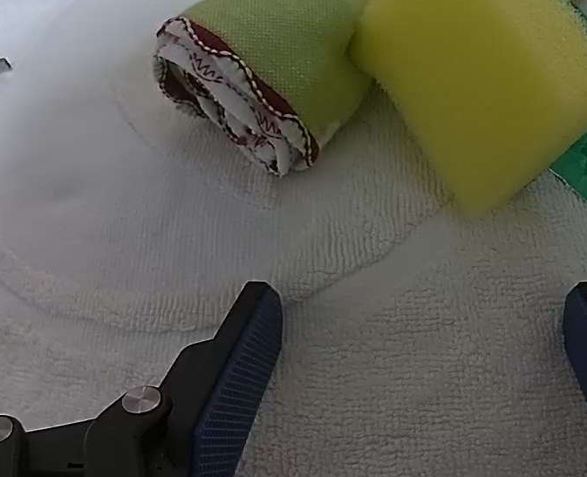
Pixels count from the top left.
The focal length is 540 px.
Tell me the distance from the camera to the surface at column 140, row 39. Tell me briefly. Maybe 19.5 centimetres.
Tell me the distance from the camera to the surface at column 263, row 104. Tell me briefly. Maybe 12.0 centimetres.
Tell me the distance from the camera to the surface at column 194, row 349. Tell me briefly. Maybe 9.9 centimetres.
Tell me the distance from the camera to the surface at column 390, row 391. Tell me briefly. Maybe 11.3 centimetres.
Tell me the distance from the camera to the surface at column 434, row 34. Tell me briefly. Maybe 10.4 centimetres.
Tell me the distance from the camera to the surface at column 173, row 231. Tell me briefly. Maybe 14.5 centimetres.
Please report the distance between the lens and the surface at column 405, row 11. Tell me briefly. The depth is 10.8 centimetres.
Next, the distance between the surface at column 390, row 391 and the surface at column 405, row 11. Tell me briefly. I'd say 8.4 centimetres.
